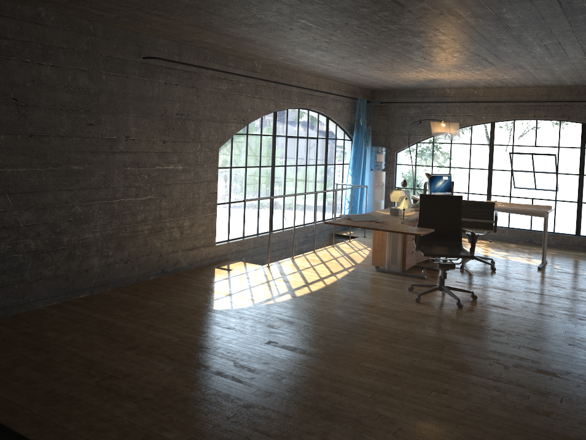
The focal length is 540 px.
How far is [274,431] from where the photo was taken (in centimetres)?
293

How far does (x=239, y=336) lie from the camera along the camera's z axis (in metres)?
4.24

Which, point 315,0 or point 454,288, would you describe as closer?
point 315,0

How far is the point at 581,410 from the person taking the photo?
129 inches

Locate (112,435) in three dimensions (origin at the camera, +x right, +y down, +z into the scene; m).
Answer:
(-0.90, 1.06, 2.84)

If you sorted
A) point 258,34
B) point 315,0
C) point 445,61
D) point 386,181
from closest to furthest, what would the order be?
point 315,0, point 258,34, point 445,61, point 386,181

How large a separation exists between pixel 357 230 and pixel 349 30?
520 cm

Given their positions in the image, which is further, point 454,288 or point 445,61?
point 445,61

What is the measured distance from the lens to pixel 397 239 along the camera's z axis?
6370 millimetres

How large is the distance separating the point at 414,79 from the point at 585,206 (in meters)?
12.6

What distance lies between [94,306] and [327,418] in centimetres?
262

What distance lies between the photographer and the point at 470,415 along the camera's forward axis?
10.4 feet

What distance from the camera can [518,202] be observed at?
20157 mm

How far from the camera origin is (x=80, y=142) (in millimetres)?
4839

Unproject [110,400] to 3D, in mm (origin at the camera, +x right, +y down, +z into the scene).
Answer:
(-1027, 1007, 3189)

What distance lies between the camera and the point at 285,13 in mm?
4173

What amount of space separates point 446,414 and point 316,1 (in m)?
2.81

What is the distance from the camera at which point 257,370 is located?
144 inches

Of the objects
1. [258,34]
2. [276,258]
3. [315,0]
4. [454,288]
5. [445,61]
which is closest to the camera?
[315,0]

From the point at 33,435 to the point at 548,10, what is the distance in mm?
4162

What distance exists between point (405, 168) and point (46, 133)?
76.2 ft

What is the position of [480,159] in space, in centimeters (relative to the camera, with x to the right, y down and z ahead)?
(798, -256, 2296)
